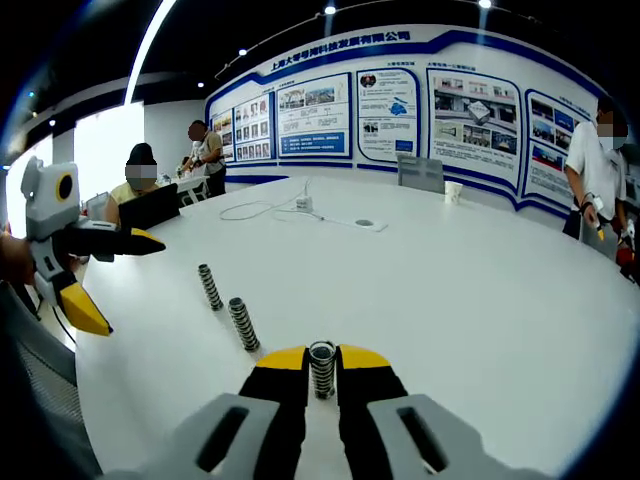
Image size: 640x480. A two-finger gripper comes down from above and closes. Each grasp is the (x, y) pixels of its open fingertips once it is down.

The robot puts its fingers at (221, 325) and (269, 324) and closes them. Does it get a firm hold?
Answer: Yes

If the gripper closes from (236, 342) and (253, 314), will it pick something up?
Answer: Yes

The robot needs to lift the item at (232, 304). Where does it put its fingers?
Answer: [[228, 334], [259, 320]]

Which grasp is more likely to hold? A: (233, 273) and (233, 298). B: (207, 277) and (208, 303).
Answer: B

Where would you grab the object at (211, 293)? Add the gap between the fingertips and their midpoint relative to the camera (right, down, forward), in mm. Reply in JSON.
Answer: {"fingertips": [[206, 303], [213, 276]], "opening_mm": 54, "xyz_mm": [-130, 48, 214]}

